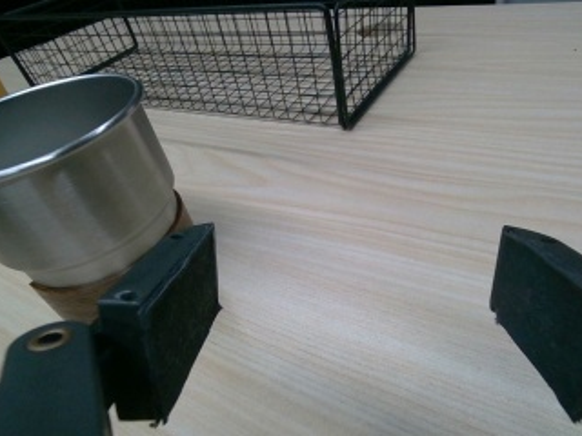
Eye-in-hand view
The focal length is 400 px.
depth from camera for point 299,237
=> Roughly 19.4 centimeters.
What's the z-distance of the steel cup located at 48,182 from the camera?
=> Roughly 12.3 centimeters.
How much distance separates the camera from point 93,138?
=> Roughly 12.5 centimeters.
quick q: point 504,102 farther from cam than point 248,24?
=> No.
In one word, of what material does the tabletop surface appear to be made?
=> Wood
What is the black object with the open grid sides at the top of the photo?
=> It is a wire basket.
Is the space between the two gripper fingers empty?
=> Yes, it is empty.
